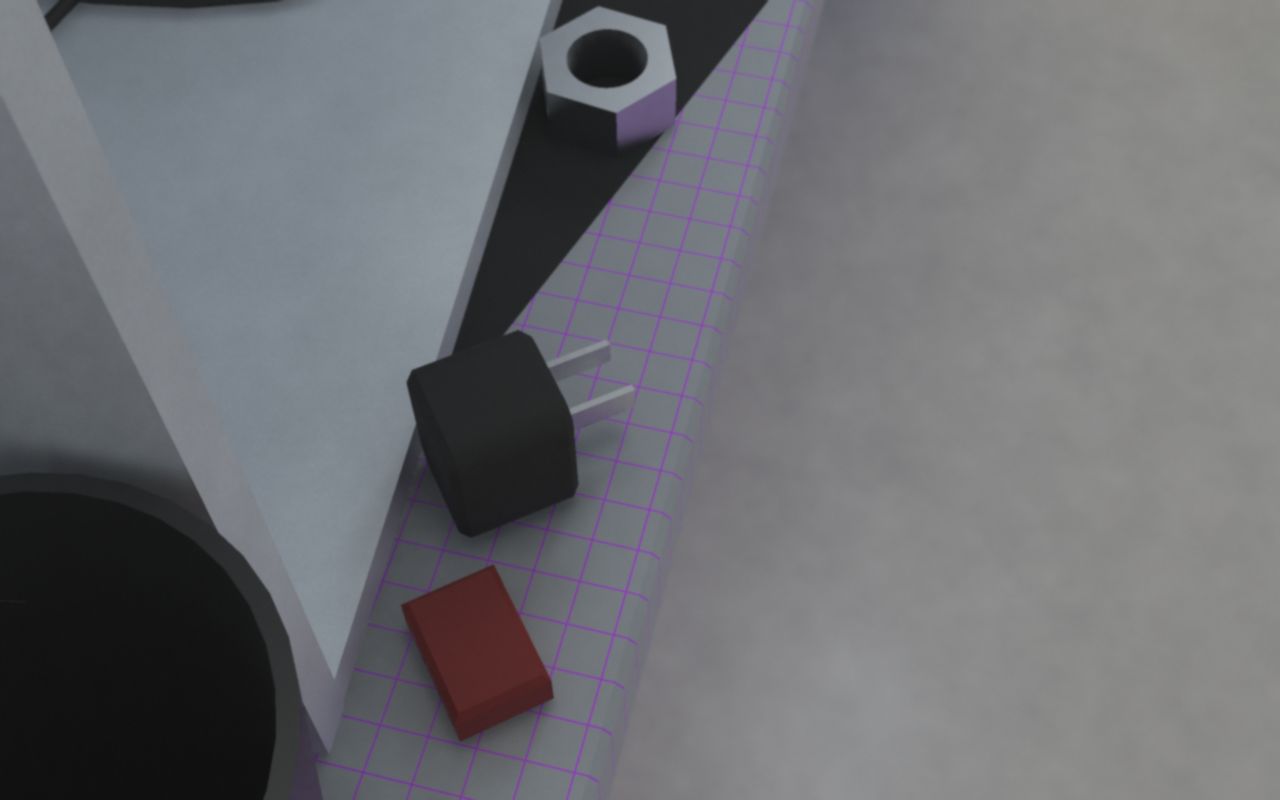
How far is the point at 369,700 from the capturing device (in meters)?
0.320

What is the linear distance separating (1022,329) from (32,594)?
1261 mm

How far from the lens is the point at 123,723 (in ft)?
0.875

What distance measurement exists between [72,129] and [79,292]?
0.022m

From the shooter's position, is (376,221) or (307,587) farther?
(376,221)

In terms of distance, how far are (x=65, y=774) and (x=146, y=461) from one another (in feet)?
0.270

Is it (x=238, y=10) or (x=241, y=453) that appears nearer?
(x=241, y=453)

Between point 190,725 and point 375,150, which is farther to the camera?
point 375,150

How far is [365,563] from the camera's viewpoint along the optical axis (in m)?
0.324

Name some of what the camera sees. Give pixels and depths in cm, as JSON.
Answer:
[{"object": "charger", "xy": [505, 427], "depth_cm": 31.3}]

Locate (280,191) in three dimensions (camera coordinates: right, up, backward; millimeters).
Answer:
(-86, 50, -378)

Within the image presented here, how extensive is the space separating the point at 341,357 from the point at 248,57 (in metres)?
0.099

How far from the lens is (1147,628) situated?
1.256 meters

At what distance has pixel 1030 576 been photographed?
4.206 feet

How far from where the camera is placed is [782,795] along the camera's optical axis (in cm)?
118.5

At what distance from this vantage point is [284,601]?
0.885 ft

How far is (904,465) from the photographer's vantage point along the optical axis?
4.394ft

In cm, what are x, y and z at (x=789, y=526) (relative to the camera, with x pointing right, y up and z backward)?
(12.4, -10.5, -130.9)
